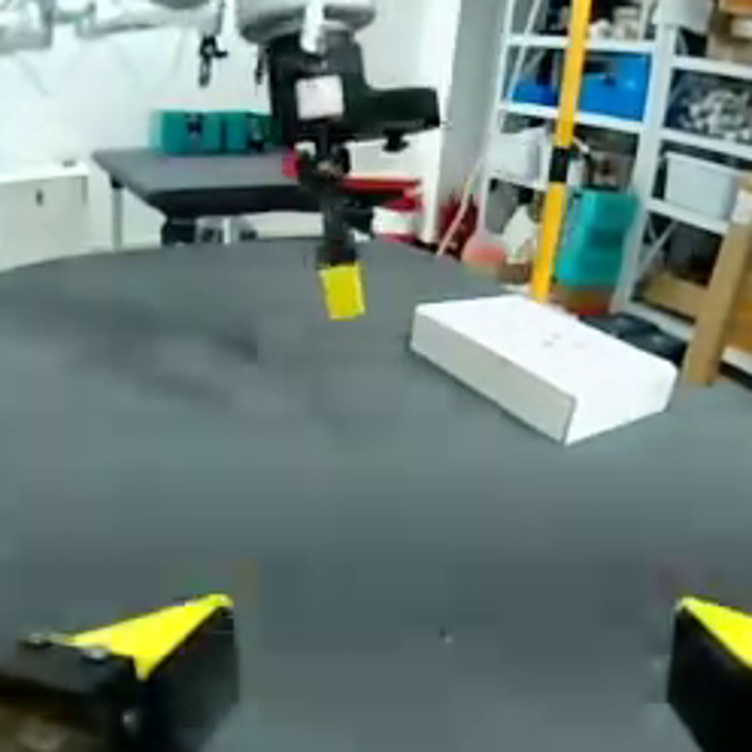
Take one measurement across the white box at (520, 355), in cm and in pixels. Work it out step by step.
Real size ~ 22.9 cm
Endpoints: (418, 306), (645, 416)
Apparent size = sqrt((645 - 418)**2 + (416 - 306)**2) = 252 px
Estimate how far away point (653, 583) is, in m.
0.341
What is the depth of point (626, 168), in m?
2.983
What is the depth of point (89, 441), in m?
0.389
